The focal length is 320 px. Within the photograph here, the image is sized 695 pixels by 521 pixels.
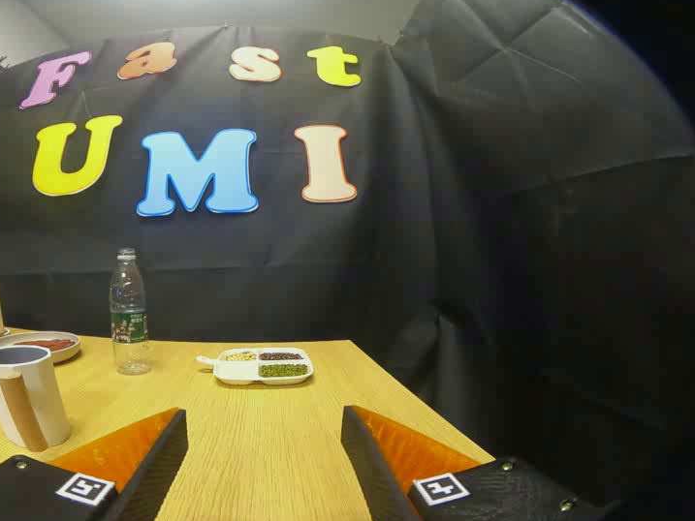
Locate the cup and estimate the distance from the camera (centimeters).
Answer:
(23, 396), 12.2 centimeters

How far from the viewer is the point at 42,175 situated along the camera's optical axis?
59.6cm

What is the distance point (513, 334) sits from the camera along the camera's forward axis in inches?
27.37

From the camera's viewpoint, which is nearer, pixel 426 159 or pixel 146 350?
pixel 146 350

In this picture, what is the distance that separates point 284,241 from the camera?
836 millimetres

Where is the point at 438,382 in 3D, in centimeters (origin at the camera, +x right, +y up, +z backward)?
(28.1, -38.7, -83.4)

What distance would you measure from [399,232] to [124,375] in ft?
2.585

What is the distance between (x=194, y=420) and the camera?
0.881 feet

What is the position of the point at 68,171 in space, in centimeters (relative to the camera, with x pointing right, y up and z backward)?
(-79.0, 33.8, -63.5)

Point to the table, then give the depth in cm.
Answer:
(264, 498), 15.6 cm

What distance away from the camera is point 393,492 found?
0.070m

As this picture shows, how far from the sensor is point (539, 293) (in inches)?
25.63

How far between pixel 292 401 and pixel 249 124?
0.855 meters

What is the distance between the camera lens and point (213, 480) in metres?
0.168

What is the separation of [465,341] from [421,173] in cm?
56.1

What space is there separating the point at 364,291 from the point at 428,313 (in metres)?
0.207

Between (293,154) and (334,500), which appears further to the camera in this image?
(293,154)

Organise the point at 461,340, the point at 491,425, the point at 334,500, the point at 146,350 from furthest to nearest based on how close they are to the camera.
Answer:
the point at 461,340
the point at 491,425
the point at 146,350
the point at 334,500

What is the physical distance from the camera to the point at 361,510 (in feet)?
0.491
